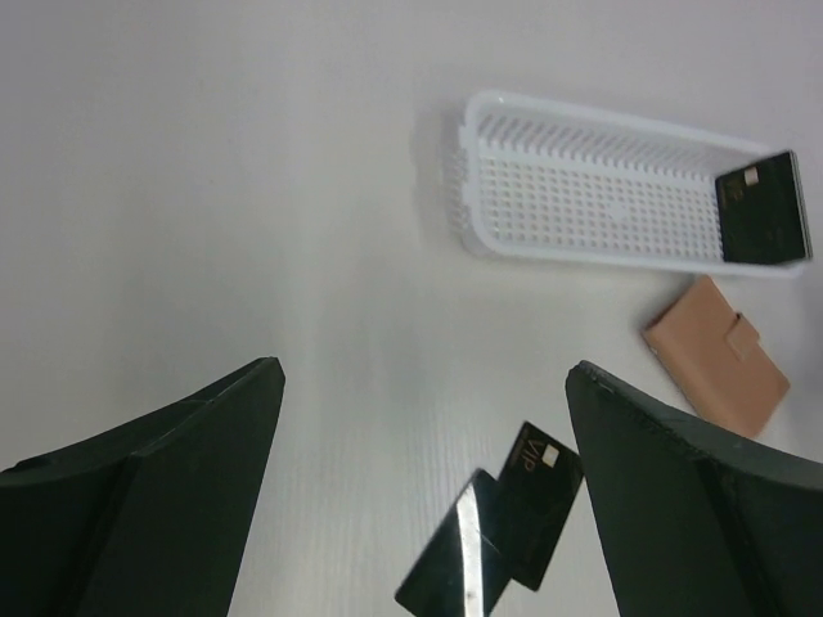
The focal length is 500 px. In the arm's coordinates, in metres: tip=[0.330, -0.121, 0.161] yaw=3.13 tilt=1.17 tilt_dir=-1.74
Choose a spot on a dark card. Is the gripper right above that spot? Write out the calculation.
Dark card: at (765, 212)
Going straight down, the gripper lands at: (338, 409)
Error right in the picture: about 0.305 m
Error up in the picture: about 0.149 m
Picture right, in the arm's axes = (cos(yaw), sin(yaw)) = (cos(3.13), sin(3.13)) = (-1.000, 0.012)
Picture up, in the arm's axes = (-sin(yaw), cos(yaw)) = (-0.012, -1.000)
Move = error right * picture right + error up * picture up = 0.305 * (-1.000, 0.012) + 0.149 * (-0.012, -1.000) = (-0.307, -0.145) m
Goal = tip + move = (0.330, -0.121) + (-0.307, -0.145) = (0.023, -0.266) m
Length of the move = sqrt((-0.307)^2 + (-0.145)^2) = 0.340 m
Lined up (within 0.02 m)? 0.340 >= 0.02, so no
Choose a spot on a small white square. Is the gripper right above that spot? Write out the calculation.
Small white square: at (556, 453)
Going straight down, the gripper lands at: (338, 409)
Error right in the picture: about 0.138 m
Error up in the picture: about -0.023 m
Picture right, in the arm's axes = (cos(yaw), sin(yaw)) = (cos(3.13), sin(3.13)) = (-1.000, 0.012)
Picture up, in the arm's axes = (-sin(yaw), cos(yaw)) = (-0.012, -1.000)
Move = error right * picture right + error up * picture up = 0.138 * (-1.000, 0.012) + (-0.023) * (-0.012, -1.000) = (-0.138, 0.025) m
Goal = tip + move = (0.330, -0.121) + (-0.138, 0.025) = (0.192, -0.096) m
Length of the move = sqrt((-0.138)^2 + 0.025^2) = 0.140 m
Lined up (within 0.02 m)? 0.140 >= 0.02, so no
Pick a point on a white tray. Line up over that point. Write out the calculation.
White tray: at (579, 193)
Going straight down, the gripper lands at: (338, 409)
Error right in the picture: about 0.164 m
Error up in the picture: about 0.155 m
Picture right, in the arm's axes = (cos(yaw), sin(yaw)) = (cos(3.13), sin(3.13)) = (-1.000, 0.012)
Picture up, in the arm's axes = (-sin(yaw), cos(yaw)) = (-0.012, -1.000)
Move = error right * picture right + error up * picture up = 0.164 * (-1.000, 0.012) + 0.155 * (-0.012, -1.000) = (-0.166, -0.153) m
Goal = tip + move = (0.330, -0.121) + (-0.166, -0.153) = (0.164, -0.274) m
Length of the move = sqrt((-0.166)^2 + (-0.153)^2) = 0.226 m
Already lined up (within 0.02 m)? 0.226 >= 0.02, so no
